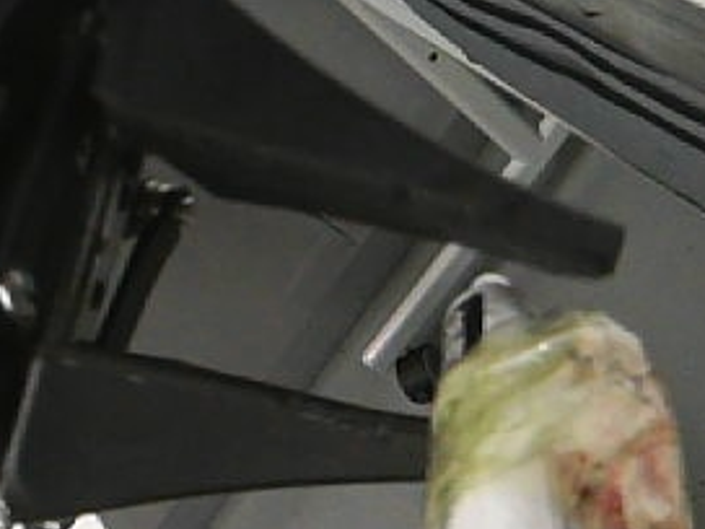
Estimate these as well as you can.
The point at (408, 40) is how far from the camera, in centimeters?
117.2 cm

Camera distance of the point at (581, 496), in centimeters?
12.0 cm

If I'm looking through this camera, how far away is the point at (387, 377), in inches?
55.5 in

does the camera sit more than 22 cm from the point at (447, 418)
no

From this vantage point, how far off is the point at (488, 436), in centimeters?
12.5 cm

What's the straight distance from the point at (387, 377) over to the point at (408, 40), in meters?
0.408 m

